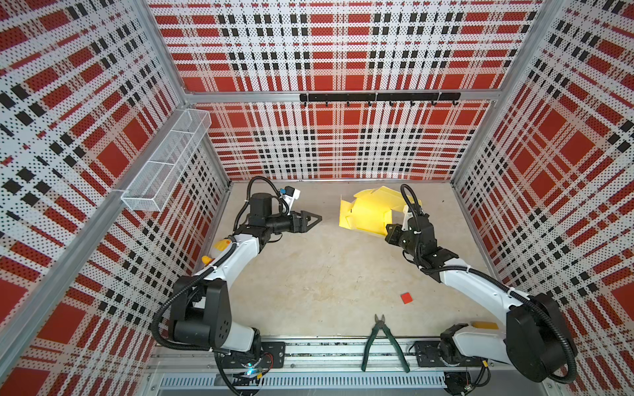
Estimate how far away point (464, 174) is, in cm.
119.2
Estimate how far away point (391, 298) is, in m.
0.86
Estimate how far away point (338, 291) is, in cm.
88.6
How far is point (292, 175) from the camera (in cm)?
128.0
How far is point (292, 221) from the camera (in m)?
0.74
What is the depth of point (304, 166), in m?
1.23
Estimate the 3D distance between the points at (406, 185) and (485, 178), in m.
0.56
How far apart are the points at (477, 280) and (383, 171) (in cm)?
82.1
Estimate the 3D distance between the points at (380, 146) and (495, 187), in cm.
50.7
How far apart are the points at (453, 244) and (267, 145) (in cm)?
86.7
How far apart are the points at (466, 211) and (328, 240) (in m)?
0.69
